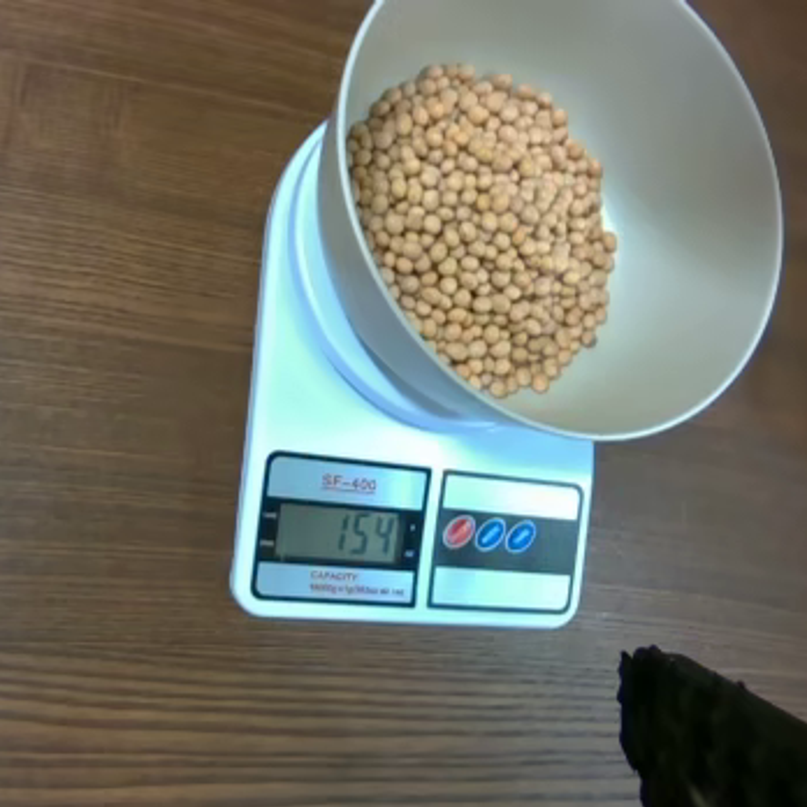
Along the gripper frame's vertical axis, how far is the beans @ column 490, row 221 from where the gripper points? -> up by 1.5 centimetres
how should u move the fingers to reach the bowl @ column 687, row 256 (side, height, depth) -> right by 15.1 centimetres, up by 0.2 centimetres and forward by 21.5 centimetres
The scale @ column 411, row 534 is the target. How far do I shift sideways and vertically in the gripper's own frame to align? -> right by 4.7 centimetres and down by 9.9 centimetres
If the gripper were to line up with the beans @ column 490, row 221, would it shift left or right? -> right
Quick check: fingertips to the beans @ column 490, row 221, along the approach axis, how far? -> 21.1 centimetres
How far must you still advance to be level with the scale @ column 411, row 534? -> 17.6 centimetres
